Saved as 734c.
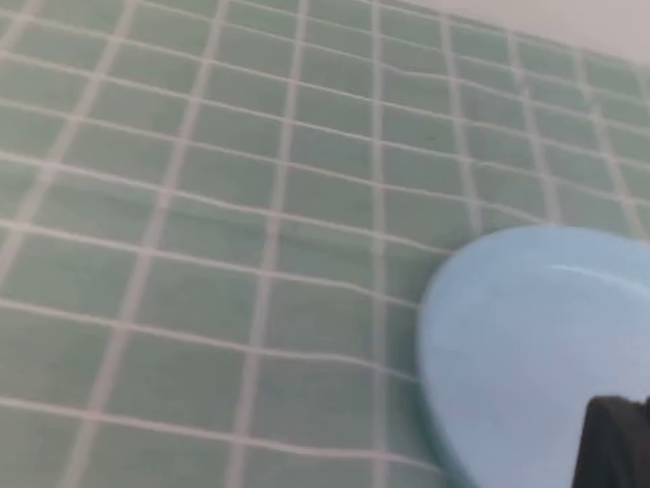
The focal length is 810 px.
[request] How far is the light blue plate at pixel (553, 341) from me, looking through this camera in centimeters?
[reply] approximately 34.1 cm
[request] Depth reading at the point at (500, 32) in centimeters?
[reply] approximately 57.3 cm
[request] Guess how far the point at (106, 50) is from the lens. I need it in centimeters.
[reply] approximately 43.7 cm
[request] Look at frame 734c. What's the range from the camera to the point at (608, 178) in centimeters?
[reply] approximately 46.0 cm
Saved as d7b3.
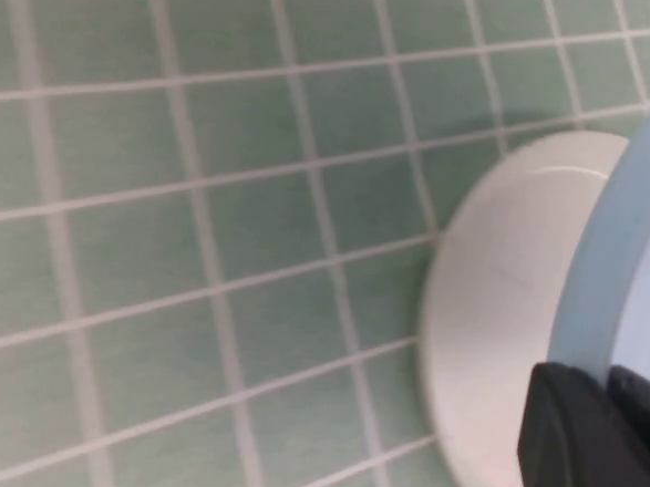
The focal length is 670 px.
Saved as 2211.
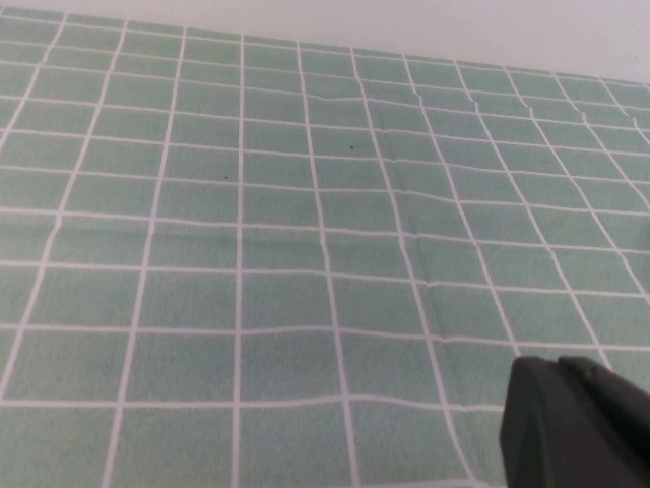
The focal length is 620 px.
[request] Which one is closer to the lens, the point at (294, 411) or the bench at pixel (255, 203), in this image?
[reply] the point at (294, 411)
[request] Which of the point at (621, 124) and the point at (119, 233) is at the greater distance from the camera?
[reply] the point at (621, 124)
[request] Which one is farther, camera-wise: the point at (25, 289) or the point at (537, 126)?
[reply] the point at (537, 126)
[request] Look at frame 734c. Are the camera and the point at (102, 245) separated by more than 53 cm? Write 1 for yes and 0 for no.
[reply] 0
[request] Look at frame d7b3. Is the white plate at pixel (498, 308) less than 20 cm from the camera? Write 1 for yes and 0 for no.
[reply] 0
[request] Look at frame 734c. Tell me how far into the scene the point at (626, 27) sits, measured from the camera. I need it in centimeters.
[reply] approximately 57.4 cm
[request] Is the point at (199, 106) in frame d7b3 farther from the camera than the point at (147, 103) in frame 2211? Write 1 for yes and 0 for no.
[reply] 0
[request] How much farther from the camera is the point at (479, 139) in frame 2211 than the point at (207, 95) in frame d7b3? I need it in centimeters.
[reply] 19.9 cm
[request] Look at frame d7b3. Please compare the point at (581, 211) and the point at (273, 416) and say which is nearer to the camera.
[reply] the point at (273, 416)
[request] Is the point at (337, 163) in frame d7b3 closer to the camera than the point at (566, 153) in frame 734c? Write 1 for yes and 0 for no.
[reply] 1
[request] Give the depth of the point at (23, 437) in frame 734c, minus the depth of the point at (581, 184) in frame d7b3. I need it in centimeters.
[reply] -6.0 cm
